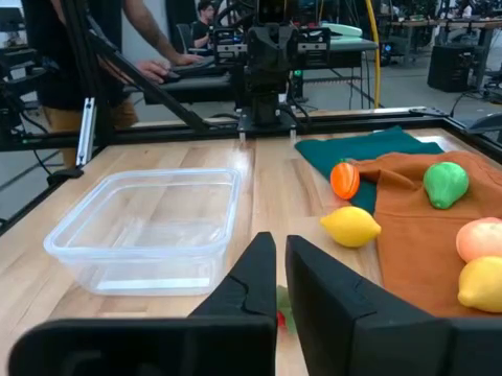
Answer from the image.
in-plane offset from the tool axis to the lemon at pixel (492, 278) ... 18.7 cm right, then 10.2 cm down
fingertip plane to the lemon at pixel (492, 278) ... 12.8 cm
